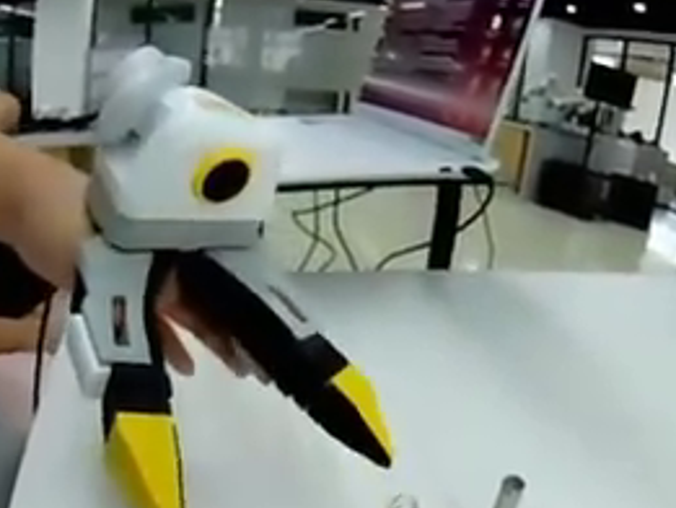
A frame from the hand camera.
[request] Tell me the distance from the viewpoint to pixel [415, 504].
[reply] Its depth is about 27.3 centimeters.
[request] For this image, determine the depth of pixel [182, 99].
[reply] It's about 21.7 centimeters away.
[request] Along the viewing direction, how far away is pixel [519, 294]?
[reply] 62.6 centimeters or so.
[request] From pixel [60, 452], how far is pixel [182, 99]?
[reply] Best guess: 22.9 centimeters.
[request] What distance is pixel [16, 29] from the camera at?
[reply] Approximately 481.4 centimeters.
